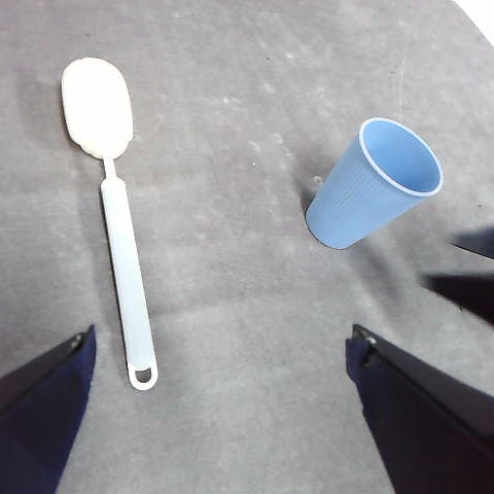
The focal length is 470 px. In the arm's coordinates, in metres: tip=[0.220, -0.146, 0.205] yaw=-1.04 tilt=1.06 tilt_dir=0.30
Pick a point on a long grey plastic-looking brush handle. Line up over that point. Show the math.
Long grey plastic-looking brush handle: at (140, 355)
Where the gripper would land: (100, 480)
Offset right in the image ≈ 0.012 m
Offset up in the image ≈ 0.074 m
Image right, in the arm's axes = (cos(yaw), sin(yaw)) = (cos(-1.04), sin(-1.04)) = (0.506, -0.862)
Image up, in the arm's axes = (-sin(yaw), cos(yaw)) = (0.862, 0.506)
Move = offset right × image right + offset up × image up = 0.012 × (0.506, -0.862) + 0.074 × (0.862, 0.506) = (0.070, 0.027) m
Goal = tip + move = (0.220, -0.146) + (0.070, 0.027) = (0.290, -0.119) m
Length of the move = √(0.070² + 0.027²) = 0.075 m
Already lined up (within 0.02 m)? 0.075 ≥ 0.02, so no
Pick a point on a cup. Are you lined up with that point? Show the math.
Cup: at (374, 200)
Where the gripper would land: (100, 480)
Offset right in the image ≈ 0.180 m
Offset up in the image ≈ 0.212 m
Image right, in the arm's axes = (cos(yaw), sin(yaw)) = (cos(-1.04), sin(-1.04)) = (0.506, -0.862)
Image up, in the arm's axes = (-sin(yaw), cos(yaw)) = (0.862, 0.506)
Move = offset right × image right + offset up × image up = 0.180 × (0.506, -0.862) + 0.212 × (0.862, 0.506) = (0.274, -0.048) m
Goal = tip + move = (0.220, -0.146) + (0.274, -0.048) = (0.494, -0.194) m
Length of the move = √(0.274² + (-0.048)²) = 0.278 m
Lined up (within 0.02 m)? 0.278 ≥ 0.02, so no
